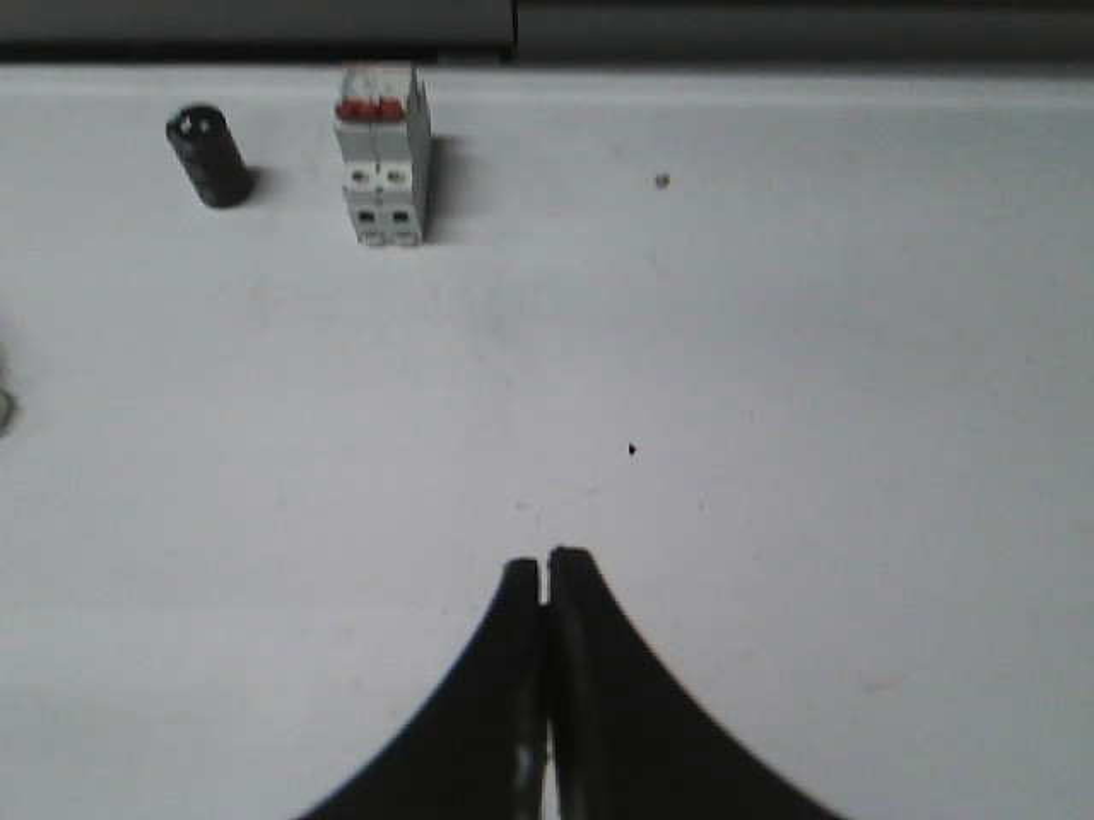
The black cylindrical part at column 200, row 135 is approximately 28 mm in width.
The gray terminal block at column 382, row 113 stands 76 mm high.
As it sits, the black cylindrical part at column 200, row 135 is 50 mm tall.
